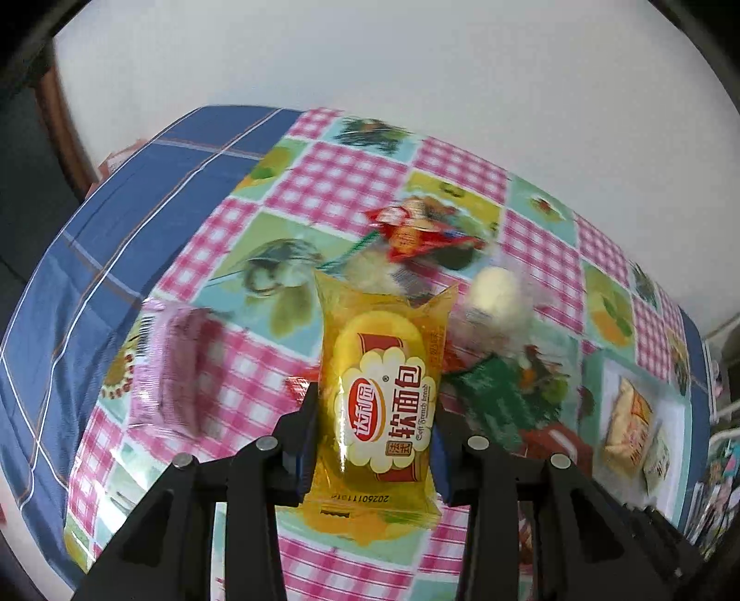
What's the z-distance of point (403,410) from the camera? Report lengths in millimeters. About 87mm.
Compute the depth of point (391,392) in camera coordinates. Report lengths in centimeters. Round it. About 9cm.
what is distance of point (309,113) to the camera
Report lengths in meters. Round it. About 0.32m.
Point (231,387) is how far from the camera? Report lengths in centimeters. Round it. About 19cm.
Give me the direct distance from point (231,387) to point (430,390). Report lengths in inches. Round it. About 6in.
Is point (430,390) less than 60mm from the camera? No.
